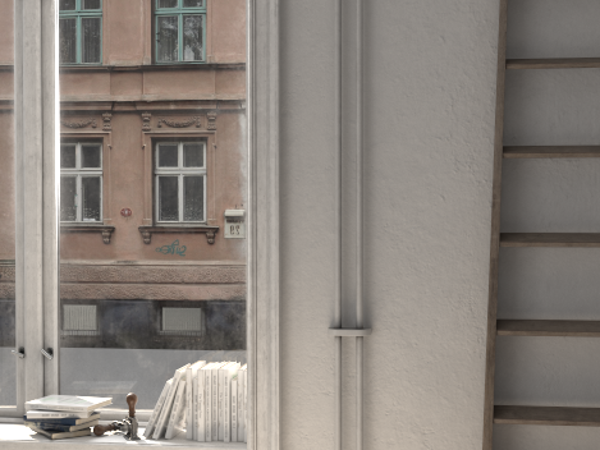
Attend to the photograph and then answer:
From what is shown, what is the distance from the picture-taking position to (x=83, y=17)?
161 inches

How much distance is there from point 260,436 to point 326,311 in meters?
0.44

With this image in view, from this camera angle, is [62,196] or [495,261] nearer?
[495,261]

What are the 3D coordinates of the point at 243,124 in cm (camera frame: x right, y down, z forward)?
(-20, -35, 400)

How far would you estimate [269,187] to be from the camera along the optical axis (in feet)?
11.4

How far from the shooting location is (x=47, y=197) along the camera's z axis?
4.11m

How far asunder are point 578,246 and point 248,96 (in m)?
1.08

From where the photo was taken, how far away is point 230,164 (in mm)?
4014

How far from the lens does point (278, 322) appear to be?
3434 mm

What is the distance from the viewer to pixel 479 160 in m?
3.36

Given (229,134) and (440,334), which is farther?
(229,134)

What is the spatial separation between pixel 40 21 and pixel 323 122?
49.8 inches

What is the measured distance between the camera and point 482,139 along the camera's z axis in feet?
11.0

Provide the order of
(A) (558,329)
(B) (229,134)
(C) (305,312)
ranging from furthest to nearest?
1. (B) (229,134)
2. (C) (305,312)
3. (A) (558,329)

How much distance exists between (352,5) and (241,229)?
97 cm

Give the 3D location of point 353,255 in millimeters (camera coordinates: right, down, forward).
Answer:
(163, 91, 3434)

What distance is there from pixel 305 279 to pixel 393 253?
0.92 ft

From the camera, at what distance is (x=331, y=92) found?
3.43m

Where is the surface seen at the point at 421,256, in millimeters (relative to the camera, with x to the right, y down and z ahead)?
(365, 94, 3399)

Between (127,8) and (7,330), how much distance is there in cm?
125

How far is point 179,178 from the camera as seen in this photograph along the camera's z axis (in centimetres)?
405

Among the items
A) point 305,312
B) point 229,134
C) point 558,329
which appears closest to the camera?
point 558,329

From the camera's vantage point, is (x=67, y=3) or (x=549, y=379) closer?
(x=549, y=379)
